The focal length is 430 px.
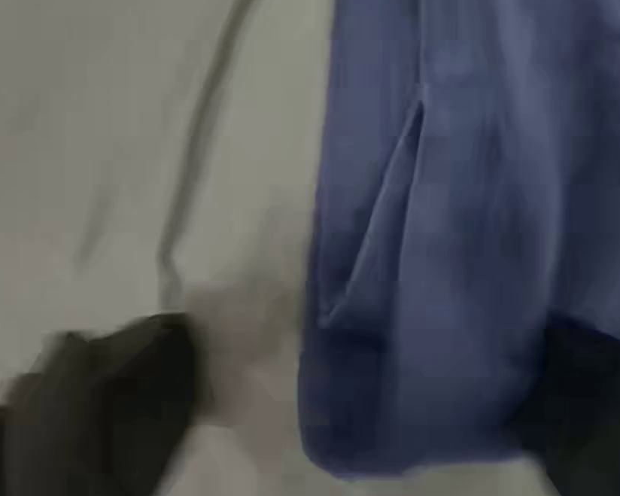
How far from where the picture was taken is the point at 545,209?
0.407 feet

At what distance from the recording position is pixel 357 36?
125 millimetres

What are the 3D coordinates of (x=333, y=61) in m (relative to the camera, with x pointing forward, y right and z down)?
(0.116, 0.006, -0.054)

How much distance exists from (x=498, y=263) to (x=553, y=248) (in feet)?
0.064

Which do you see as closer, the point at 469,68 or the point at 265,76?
the point at 265,76

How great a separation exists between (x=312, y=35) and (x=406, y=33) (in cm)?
4.1

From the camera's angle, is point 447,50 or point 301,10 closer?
point 301,10

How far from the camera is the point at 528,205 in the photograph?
125 millimetres

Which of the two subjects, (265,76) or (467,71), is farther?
(467,71)

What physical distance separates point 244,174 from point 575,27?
12.8 centimetres

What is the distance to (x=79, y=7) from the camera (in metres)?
0.104

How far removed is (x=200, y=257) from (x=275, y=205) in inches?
0.94

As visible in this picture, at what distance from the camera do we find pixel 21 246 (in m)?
0.110

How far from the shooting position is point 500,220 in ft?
0.417

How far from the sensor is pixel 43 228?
0.109 m

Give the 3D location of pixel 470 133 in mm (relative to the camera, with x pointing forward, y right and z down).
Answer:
(127, 51, -35)

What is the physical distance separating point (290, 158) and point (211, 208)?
2.4 centimetres

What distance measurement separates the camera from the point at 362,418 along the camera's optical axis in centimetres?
13.7

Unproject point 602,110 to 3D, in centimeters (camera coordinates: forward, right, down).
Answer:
(12.2, 10.4, -4.4)

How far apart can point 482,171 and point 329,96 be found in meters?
0.055

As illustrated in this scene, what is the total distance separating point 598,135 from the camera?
124 millimetres
